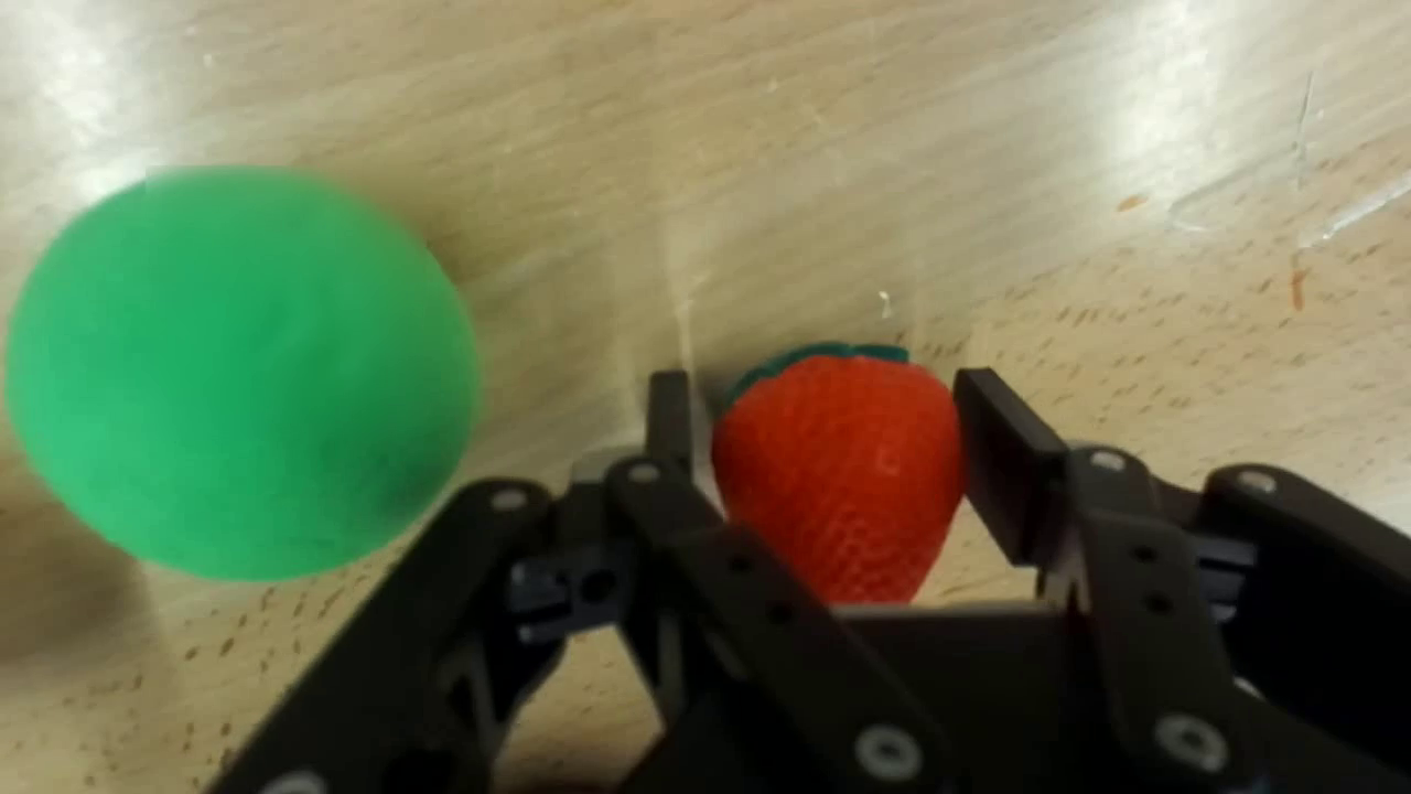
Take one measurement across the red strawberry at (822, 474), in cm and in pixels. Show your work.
Physical size ≈ 4.4 cm
Endpoints: (714, 474), (962, 474)
Size in pixels = 962 - 714 = 248 px
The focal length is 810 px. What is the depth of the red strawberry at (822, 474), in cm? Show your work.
Distance from the camera = focal length × physical size / size in pixels = 810 × 4.4 / 248 = 14.4 cm
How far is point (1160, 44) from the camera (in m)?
0.16
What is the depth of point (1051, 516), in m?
0.12
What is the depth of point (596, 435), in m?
0.17
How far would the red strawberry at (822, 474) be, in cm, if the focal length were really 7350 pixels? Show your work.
Distance from the camera = focal length × physical size / size in pixels = 7350 × 4.4 / 248 = 130.4 cm
